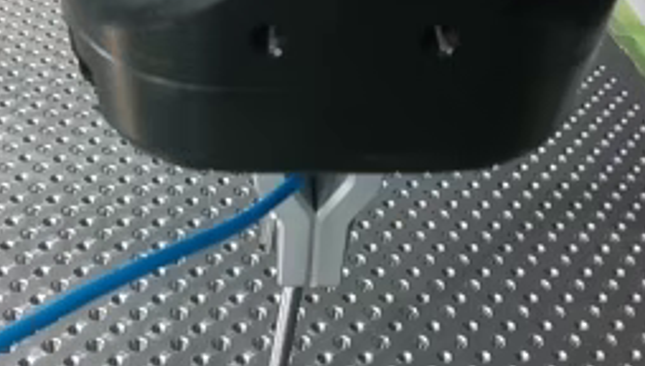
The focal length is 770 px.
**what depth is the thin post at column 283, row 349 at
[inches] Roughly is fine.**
12 inches

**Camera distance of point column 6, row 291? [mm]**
372 millimeters

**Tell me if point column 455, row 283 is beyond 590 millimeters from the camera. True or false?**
false

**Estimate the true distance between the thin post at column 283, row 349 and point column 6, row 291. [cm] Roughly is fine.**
16 centimeters

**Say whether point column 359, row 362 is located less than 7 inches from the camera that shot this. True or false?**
false

